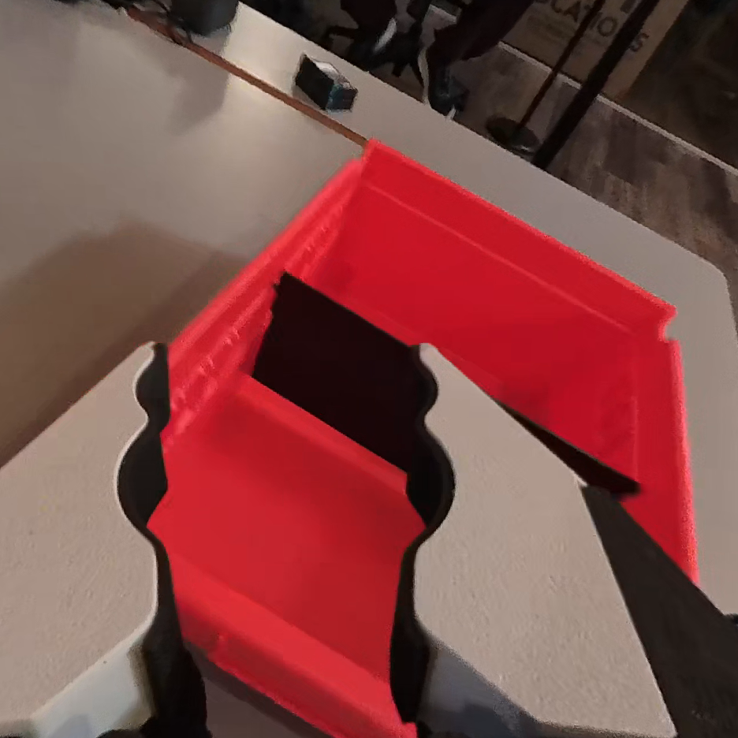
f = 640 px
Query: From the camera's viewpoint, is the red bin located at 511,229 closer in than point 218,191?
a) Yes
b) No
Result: a
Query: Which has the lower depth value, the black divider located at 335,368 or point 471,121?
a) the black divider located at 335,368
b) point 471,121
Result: a
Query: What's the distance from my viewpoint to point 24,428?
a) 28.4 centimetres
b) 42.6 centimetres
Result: a
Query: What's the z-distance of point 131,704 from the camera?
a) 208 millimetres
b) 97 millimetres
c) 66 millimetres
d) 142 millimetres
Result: c
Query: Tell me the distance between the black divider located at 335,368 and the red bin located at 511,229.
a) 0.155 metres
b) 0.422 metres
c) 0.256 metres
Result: a
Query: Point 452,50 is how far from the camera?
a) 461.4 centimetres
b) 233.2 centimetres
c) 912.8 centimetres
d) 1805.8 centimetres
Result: b
